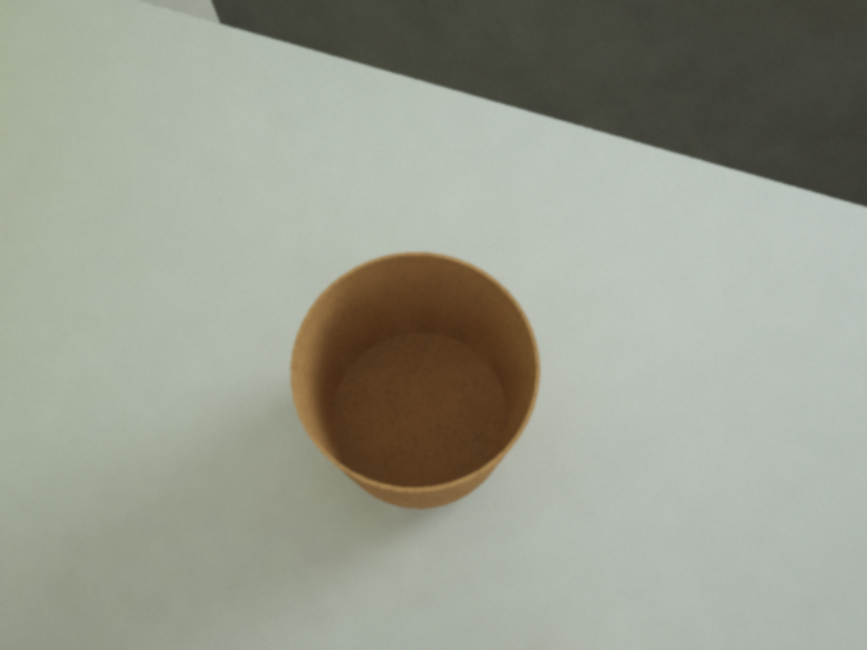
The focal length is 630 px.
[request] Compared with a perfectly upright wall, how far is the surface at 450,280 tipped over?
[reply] 0°
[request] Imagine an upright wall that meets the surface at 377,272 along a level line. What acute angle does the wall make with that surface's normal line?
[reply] 90°
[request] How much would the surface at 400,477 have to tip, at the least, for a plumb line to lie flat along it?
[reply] 90°
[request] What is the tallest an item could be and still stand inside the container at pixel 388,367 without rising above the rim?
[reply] 12.3 centimeters
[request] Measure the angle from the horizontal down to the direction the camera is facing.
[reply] 70°
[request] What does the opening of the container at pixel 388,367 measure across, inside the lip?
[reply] 12.3 centimeters
